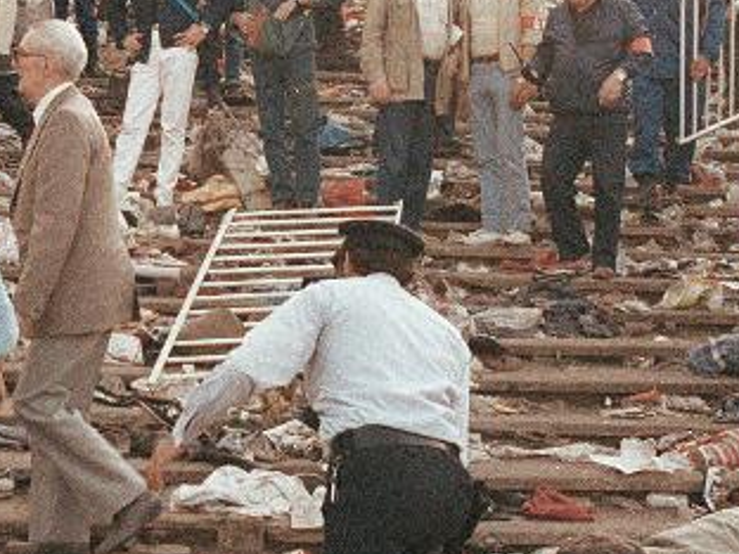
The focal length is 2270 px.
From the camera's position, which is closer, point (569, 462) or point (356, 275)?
point (356, 275)

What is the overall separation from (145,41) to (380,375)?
375 inches

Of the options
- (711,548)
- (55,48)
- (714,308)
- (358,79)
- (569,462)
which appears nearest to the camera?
(711,548)

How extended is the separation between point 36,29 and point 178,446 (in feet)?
7.46

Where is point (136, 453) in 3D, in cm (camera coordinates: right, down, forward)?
(-103, 78, 1004)

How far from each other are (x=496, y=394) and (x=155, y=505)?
10.2ft

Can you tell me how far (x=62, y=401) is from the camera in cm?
817

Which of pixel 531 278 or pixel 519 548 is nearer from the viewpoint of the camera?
pixel 519 548

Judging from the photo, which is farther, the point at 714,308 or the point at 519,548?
the point at 714,308

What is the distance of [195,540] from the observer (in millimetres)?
8858

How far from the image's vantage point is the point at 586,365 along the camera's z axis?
11.9 m

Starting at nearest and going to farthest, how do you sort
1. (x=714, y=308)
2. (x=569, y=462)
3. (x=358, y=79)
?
(x=569, y=462), (x=714, y=308), (x=358, y=79)

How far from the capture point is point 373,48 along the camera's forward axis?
43.9 feet

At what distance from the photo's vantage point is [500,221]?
14.2m

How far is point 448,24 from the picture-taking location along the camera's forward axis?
13.6 m

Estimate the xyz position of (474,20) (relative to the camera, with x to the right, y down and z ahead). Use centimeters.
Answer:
(63, -155, 1385)

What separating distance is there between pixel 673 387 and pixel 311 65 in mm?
3835

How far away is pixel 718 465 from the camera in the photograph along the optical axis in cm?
1022

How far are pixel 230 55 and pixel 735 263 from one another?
5.72 m

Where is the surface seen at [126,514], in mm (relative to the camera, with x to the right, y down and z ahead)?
(-903, 887, 8422)

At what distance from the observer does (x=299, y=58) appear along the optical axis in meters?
14.2

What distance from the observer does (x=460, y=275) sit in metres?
13.3

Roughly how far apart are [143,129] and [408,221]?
1.84 m
